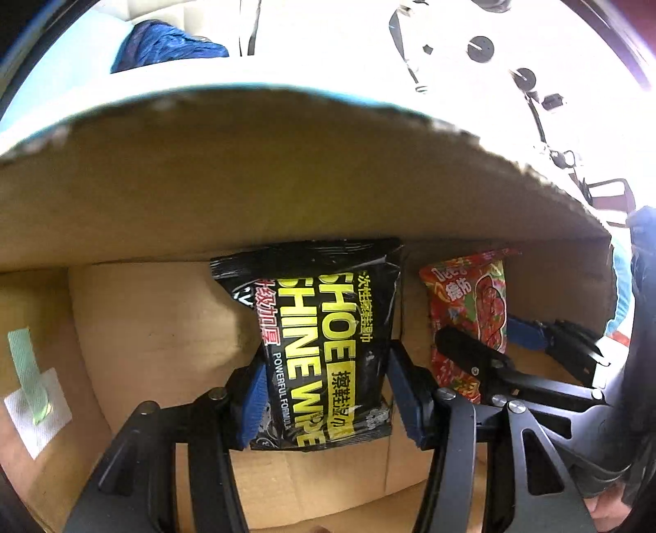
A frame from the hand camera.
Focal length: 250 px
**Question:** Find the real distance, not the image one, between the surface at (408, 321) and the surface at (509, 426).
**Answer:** 11.5 cm.

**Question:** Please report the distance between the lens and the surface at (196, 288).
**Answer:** 12.9 cm.

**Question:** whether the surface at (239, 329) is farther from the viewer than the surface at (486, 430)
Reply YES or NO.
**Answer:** YES.

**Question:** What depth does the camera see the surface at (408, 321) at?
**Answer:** 16.7 cm.

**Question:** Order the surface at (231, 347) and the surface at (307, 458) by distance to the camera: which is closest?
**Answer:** The surface at (231, 347).

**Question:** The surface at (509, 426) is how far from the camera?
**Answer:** 5.3 cm.

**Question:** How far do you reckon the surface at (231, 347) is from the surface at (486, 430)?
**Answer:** 13.6 cm.

